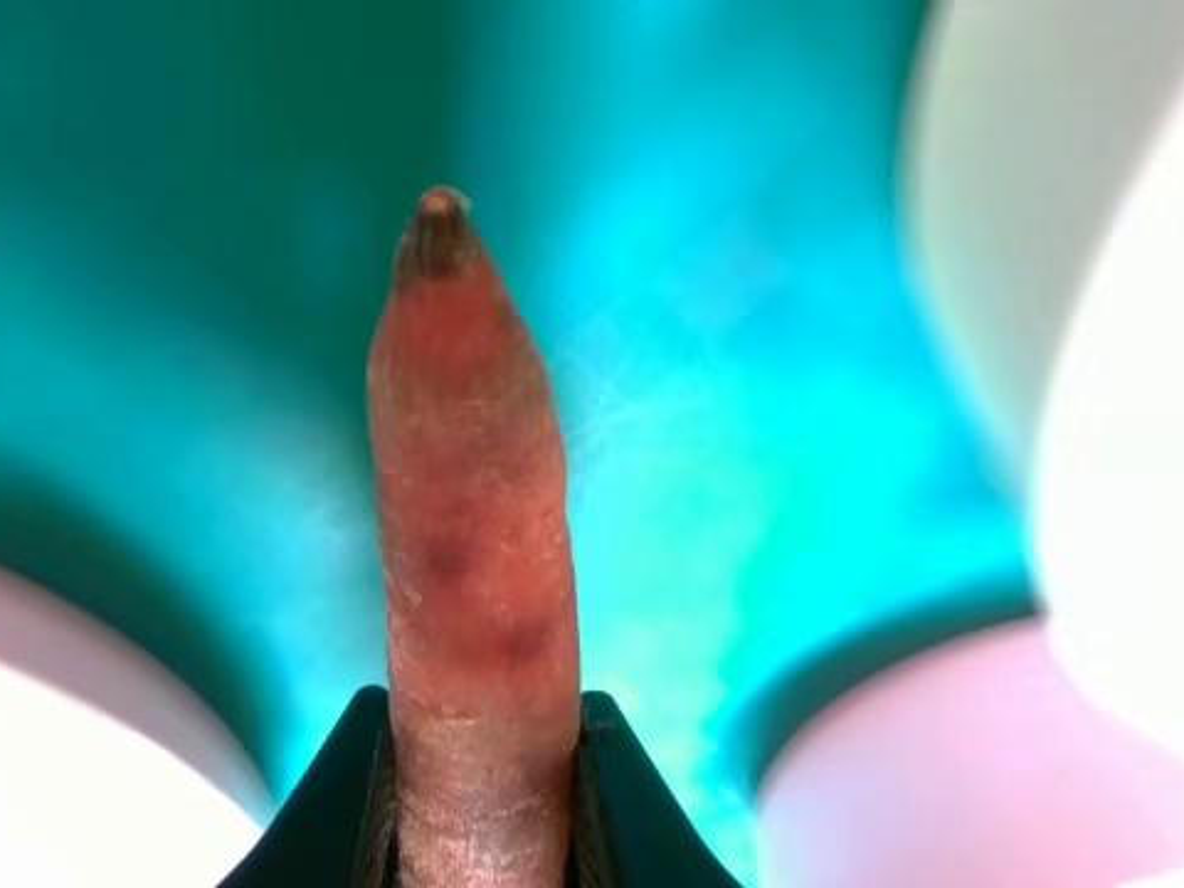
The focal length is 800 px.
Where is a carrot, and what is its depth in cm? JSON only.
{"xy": [467, 440], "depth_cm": 7.2}
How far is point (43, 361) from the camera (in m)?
0.096
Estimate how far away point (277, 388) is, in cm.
10.0
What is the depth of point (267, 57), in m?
0.079
